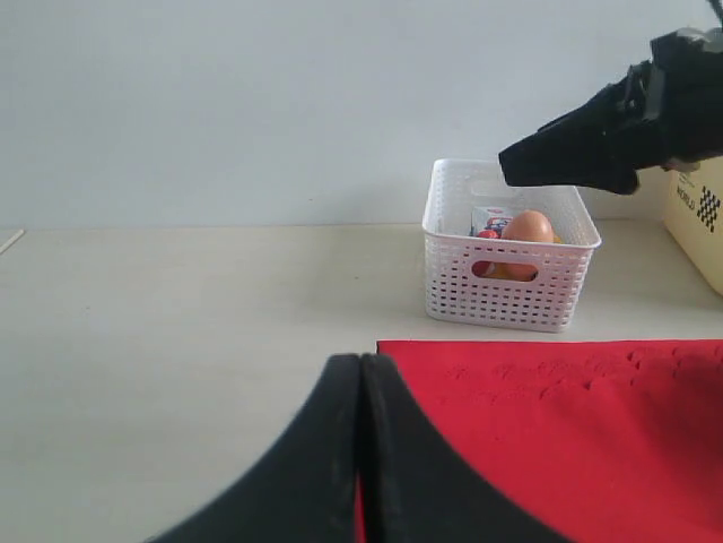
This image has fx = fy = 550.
> closer to camera: point <78, 525> or point <225, 281>?
Looks like point <78, 525>.
> Along the viewing direction, how far away is point <604, 395> (centimetres)?
I'd estimate 41 cm.
> Guess how far point <459, 444> is from the lens. [centimetres]
Looks like 36 cm.
> I'd like the distance from the camera to point <661, 53>. [centimetres]
29 cm.
> Depth order question: does point <510, 397> come after point <556, 66> going away from the camera? Answer yes or no.
no
> Kindly provide the distance between point <459, 444> and point <510, 397>. [centimetres]
I'd say 7 cm.
